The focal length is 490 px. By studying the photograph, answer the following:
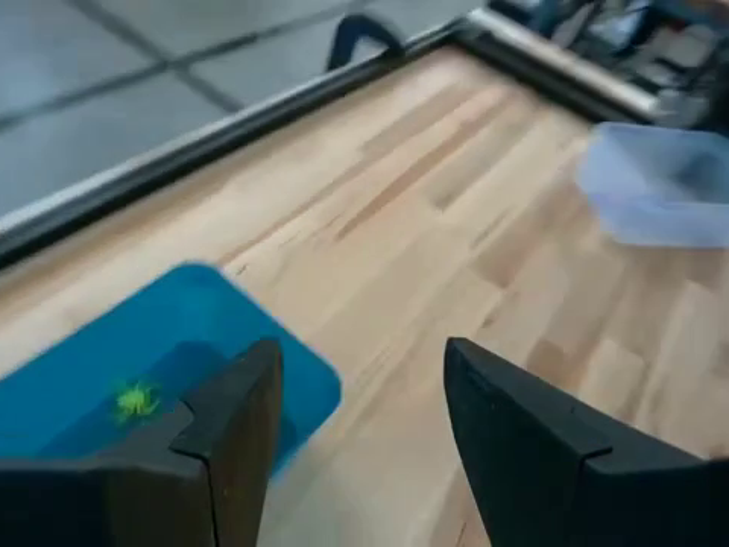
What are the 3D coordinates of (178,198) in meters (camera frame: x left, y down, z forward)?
(0.162, -0.065, 0.416)

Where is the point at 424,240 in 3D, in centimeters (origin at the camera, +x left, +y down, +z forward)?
(-5.4, -3.0, 46.1)

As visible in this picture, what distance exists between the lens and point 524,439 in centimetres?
7.5

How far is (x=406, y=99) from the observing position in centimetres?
62.0

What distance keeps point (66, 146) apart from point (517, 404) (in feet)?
6.555

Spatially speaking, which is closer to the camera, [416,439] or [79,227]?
[416,439]

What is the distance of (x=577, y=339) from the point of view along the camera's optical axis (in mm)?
431

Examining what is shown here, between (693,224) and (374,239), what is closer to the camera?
(374,239)

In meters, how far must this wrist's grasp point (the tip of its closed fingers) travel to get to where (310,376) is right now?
0.185

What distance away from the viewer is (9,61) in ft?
6.233

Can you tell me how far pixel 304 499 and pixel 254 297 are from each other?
15.1 centimetres

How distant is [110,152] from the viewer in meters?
1.713

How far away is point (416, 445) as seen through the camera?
1.084ft

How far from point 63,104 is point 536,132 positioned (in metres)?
1.886

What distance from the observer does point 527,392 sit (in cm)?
8.1

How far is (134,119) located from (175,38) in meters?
0.684

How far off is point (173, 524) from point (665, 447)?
61 mm

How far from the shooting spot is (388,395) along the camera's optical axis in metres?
0.349

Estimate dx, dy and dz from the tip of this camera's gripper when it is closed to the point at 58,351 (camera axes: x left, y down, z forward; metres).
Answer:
(0.159, 0.020, 0.130)

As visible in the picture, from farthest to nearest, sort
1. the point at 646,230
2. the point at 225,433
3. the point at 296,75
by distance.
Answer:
the point at 296,75 > the point at 646,230 > the point at 225,433

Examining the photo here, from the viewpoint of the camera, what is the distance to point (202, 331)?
0.331 metres

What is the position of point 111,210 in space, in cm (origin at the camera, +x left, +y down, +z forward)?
(20.6, -5.1, 38.3)

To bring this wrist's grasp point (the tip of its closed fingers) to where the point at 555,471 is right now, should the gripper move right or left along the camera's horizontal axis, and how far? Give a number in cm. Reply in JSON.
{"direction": "right", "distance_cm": 2.5}

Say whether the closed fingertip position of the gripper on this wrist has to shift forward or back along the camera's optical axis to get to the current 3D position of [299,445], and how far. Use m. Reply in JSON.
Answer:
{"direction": "forward", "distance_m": 0.191}

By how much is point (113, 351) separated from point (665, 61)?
2.895 metres

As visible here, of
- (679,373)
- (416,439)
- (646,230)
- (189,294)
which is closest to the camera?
(189,294)

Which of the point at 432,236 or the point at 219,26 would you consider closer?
the point at 432,236
